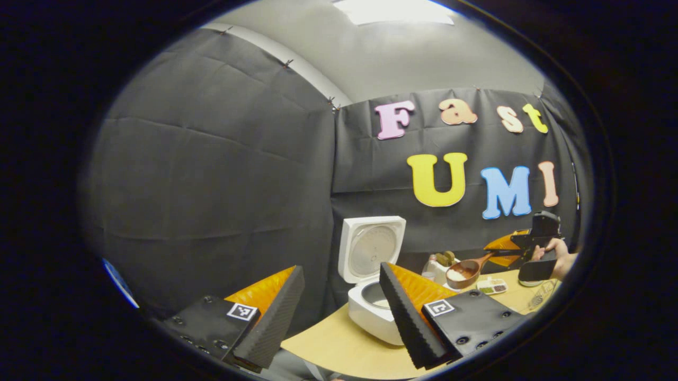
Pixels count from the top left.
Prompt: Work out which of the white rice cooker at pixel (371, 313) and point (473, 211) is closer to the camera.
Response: white rice cooker at pixel (371, 313)

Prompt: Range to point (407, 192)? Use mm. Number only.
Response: 899

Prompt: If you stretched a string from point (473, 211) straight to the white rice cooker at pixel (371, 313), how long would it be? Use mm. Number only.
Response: 775

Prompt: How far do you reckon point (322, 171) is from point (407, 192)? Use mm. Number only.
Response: 550

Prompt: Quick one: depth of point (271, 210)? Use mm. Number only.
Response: 721

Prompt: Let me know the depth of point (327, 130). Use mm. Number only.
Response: 1171

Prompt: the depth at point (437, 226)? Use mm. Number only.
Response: 795

